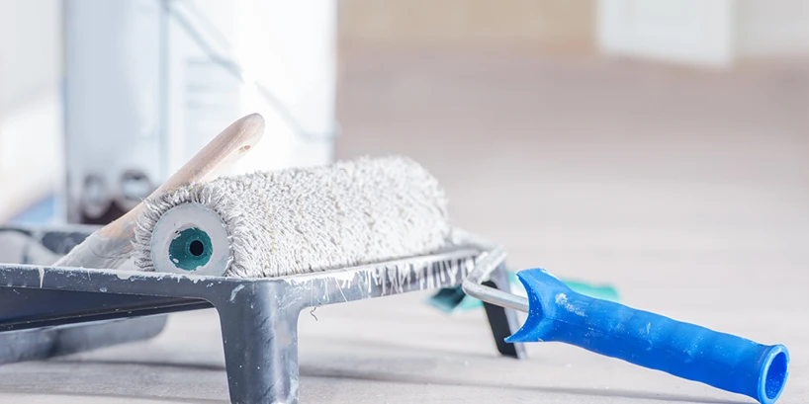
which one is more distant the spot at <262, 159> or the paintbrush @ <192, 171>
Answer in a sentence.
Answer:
In terms of distance to the camera, between the spot at <262, 159> and the paintbrush @ <192, 171> the larger belongs to the spot at <262, 159>.
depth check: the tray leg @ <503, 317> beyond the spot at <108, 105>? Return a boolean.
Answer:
False
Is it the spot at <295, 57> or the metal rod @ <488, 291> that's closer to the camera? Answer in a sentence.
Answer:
Of the metal rod @ <488, 291> and the spot at <295, 57>, the one nearer the lens is the metal rod @ <488, 291>.
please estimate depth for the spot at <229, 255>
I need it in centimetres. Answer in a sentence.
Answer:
Relative to the camera, the spot at <229, 255> sits at a depth of 94.8 cm.
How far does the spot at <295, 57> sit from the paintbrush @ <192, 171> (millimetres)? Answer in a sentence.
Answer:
The segment joining the paintbrush @ <192, 171> and the spot at <295, 57> has a length of 642 mm.
